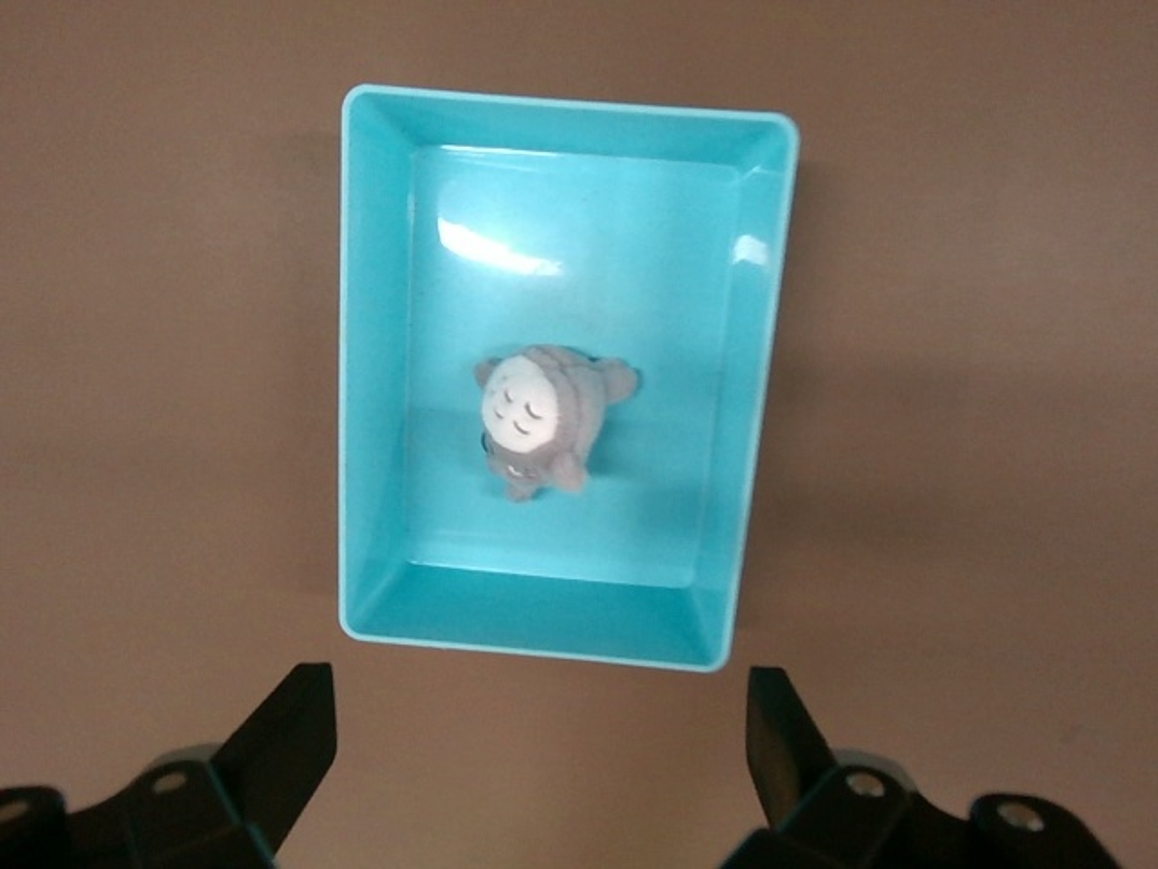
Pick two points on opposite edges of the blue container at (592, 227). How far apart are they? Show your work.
Real span: about 32.2 cm
Edge pixels: (534, 653), (572, 102)
Apparent span = sqrt((572 - 534)^2 + (653 - 102)^2) = 552 px
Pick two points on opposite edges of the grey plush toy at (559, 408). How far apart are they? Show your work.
Real span: about 9.3 cm
Edge pixels: (552, 345), (570, 489)
Apparent span = sqrt((570 - 552)^2 + (489 - 345)^2) = 145 px
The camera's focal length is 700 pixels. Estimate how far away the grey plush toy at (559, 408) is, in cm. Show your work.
Depth = focal length * real span / apparent span = 700 * 9.3 / 145 = 44.9 cm
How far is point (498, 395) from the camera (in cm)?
43.4
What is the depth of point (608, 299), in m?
0.485
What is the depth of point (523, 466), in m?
0.441
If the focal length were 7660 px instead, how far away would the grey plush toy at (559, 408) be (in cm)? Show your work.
Depth = focal length * real span / apparent span = 7660 * 9.3 / 145 = 491.3 cm
